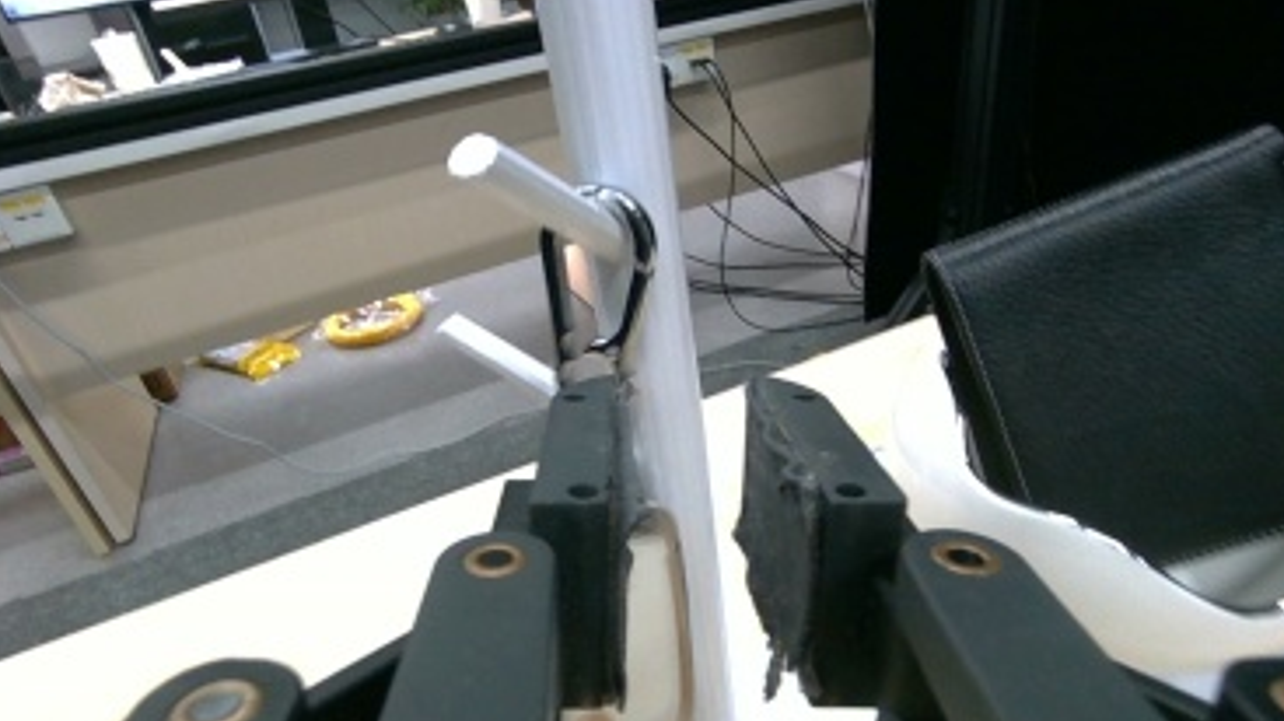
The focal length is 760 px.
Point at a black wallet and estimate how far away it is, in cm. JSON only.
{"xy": [1156, 369], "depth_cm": 21.5}
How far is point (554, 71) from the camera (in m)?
0.136
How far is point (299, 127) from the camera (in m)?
1.310
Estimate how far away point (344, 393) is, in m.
1.901
